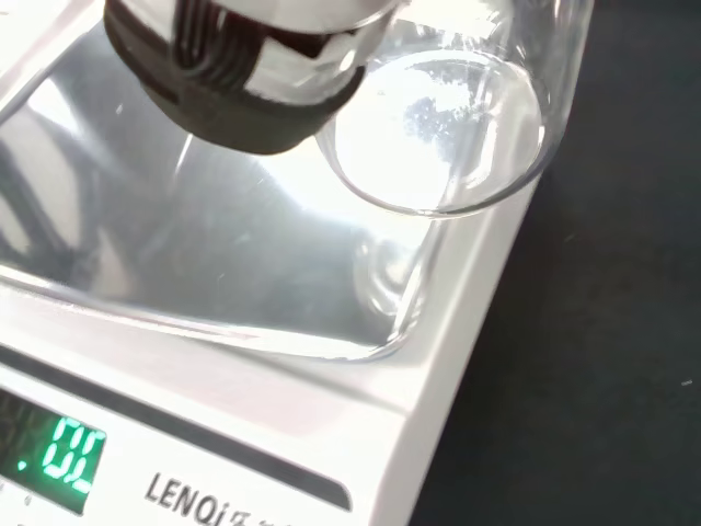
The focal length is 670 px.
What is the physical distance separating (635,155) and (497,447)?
0.441ft

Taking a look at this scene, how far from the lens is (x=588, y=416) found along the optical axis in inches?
8.81

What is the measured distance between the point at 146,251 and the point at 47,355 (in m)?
0.046

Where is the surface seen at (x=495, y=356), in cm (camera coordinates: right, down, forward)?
(5.1, 3.3, 23.9)

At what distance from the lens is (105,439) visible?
0.198 meters

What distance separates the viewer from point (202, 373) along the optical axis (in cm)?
20.1

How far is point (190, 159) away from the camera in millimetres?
255

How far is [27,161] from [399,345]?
0.554ft

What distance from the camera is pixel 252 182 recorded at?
24.5cm

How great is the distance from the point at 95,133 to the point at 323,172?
0.321 ft

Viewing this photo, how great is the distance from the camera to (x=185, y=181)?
9.81 inches

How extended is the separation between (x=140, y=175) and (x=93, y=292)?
0.172 ft

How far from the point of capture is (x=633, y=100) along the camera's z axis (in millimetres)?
283

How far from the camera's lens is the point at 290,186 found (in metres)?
0.241

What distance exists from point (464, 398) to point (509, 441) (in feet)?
0.067

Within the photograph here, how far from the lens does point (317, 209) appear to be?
233mm

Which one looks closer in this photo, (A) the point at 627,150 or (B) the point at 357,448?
(B) the point at 357,448

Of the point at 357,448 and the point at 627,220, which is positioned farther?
the point at 627,220

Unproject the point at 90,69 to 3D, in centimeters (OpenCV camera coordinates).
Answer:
(-11.3, -8.4, 29.1)

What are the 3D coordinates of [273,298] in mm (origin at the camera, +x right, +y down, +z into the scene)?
(-26, 11, 215)
